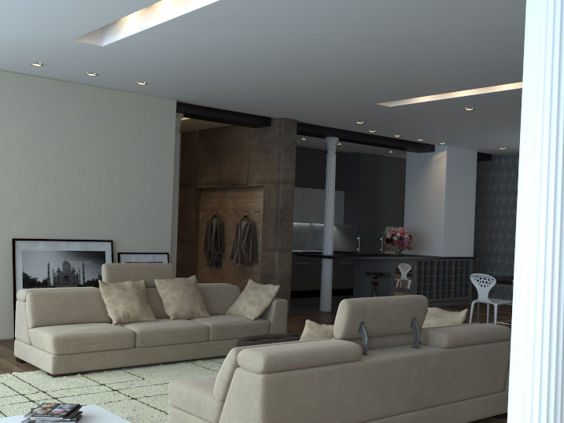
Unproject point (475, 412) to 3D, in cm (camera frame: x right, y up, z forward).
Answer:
(138, -144, 489)

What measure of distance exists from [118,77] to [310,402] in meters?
5.24

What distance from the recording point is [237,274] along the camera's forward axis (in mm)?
11291

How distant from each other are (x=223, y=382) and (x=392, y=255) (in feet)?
28.3

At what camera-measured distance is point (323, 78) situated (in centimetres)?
752

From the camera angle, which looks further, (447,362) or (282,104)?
(282,104)

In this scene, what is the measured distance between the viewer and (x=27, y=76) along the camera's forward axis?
319 inches

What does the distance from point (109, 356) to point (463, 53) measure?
4.18 m

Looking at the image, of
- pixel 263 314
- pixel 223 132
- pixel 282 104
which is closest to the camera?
pixel 263 314

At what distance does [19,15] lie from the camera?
574cm

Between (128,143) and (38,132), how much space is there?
111 centimetres

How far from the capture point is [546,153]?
79.0 inches

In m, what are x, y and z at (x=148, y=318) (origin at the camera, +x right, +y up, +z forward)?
(-1.32, -1.05, 6.95)

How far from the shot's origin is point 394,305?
181 inches

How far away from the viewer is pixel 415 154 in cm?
1336

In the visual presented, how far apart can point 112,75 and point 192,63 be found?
1.28 metres

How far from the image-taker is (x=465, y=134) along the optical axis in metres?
11.2

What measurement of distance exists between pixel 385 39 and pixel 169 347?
3.48 m

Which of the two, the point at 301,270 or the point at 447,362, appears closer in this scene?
the point at 447,362

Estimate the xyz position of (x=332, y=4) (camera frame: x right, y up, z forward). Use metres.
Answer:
(0.36, 1.49, 5.03)

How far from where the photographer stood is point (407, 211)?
1346 cm

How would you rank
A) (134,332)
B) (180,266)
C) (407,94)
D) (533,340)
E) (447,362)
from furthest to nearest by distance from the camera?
(180,266)
(407,94)
(134,332)
(447,362)
(533,340)

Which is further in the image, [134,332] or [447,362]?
[134,332]
